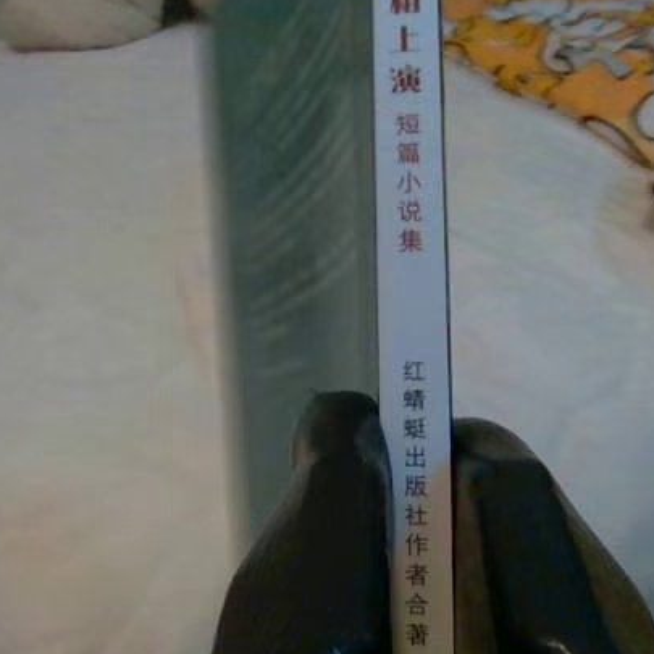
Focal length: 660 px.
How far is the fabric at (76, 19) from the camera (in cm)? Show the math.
Physical size ≈ 22.5 cm
Edges: (2, 19), (160, 19)
Apparent size = 160 - 2 = 158 px
Distance from the camera = focal length × physical size / apparent size = 660 × 22.5 / 158 = 94.0 cm
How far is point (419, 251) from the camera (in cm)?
8.4
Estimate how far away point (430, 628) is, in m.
0.084
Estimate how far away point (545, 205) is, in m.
0.523
